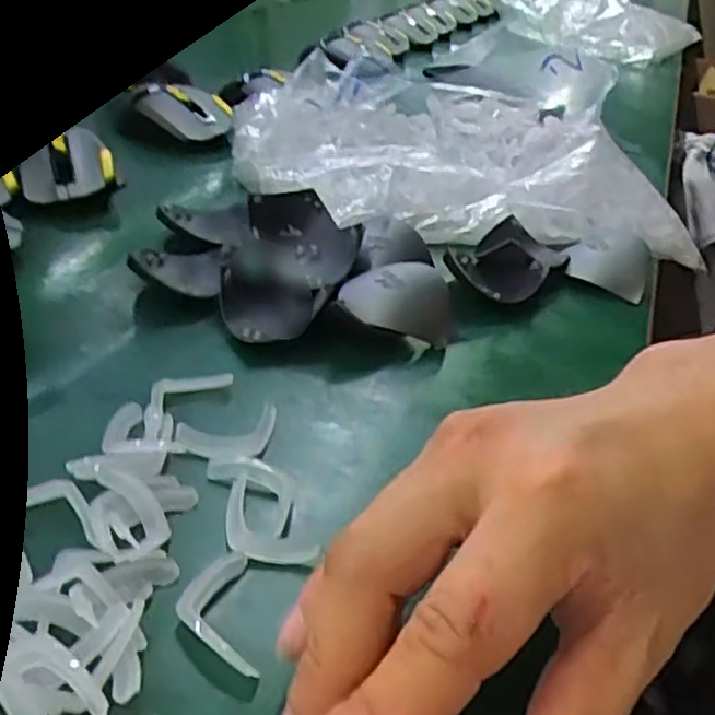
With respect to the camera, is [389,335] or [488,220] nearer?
[389,335]

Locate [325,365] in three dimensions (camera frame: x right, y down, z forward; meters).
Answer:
(-0.016, 0.004, 0.372)

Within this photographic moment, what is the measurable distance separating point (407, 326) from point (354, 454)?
0.336ft

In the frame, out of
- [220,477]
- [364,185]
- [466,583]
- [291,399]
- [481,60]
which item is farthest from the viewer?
[481,60]

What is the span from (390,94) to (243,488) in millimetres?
444

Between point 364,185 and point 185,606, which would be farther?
point 364,185

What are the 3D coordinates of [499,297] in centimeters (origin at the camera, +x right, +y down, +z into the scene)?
(8.1, -3.4, 43.1)

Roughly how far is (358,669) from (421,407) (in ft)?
0.587

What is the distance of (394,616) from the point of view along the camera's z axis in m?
0.189

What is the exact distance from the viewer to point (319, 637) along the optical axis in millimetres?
193

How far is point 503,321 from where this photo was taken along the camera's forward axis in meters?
0.428

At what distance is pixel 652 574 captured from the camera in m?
0.202

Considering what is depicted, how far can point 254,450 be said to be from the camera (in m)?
0.309

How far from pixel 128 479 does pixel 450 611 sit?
5.82 inches

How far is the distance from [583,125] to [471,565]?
519 millimetres

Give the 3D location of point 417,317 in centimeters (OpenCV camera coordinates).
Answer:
(3.2, -2.1, 39.8)

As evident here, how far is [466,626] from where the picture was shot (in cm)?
17.4

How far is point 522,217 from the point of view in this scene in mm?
507

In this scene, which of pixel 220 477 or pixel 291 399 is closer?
pixel 220 477

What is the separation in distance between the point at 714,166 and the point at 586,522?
85.3 centimetres

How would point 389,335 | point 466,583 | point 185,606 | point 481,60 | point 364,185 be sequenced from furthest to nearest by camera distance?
1. point 481,60
2. point 364,185
3. point 389,335
4. point 185,606
5. point 466,583

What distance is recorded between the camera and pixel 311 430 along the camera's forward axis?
1.085 feet

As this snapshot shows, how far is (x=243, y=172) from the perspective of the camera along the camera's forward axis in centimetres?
53.3
